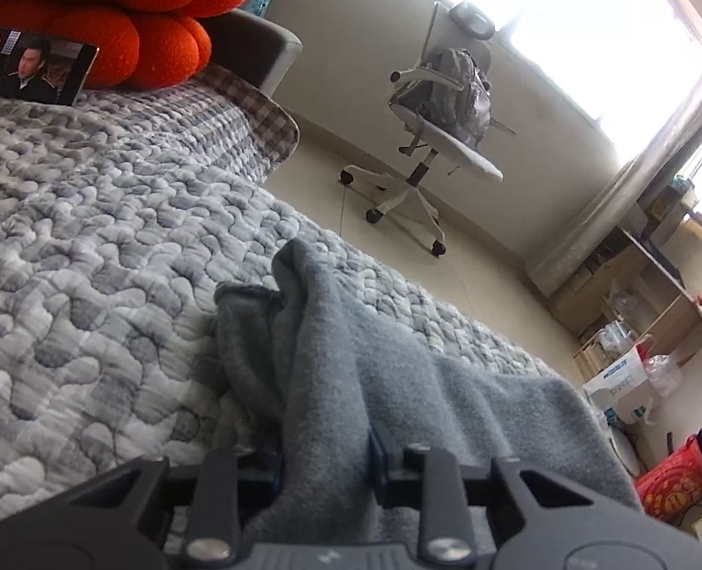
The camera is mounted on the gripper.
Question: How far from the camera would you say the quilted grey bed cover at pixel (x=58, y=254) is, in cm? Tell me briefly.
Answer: Its depth is about 16.8 cm.

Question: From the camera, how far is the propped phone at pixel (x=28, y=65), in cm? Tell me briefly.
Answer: Close to 27.6 cm.

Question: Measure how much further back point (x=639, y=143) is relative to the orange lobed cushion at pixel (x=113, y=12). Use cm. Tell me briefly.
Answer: Something like 167.0 cm.

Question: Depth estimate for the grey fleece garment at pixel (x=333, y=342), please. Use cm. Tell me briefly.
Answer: Looks like 14.6 cm.

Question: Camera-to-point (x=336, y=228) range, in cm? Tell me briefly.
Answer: Roughly 143.6 cm from the viewpoint.

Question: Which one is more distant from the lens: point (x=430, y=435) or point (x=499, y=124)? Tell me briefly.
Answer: The farther one is point (x=499, y=124).

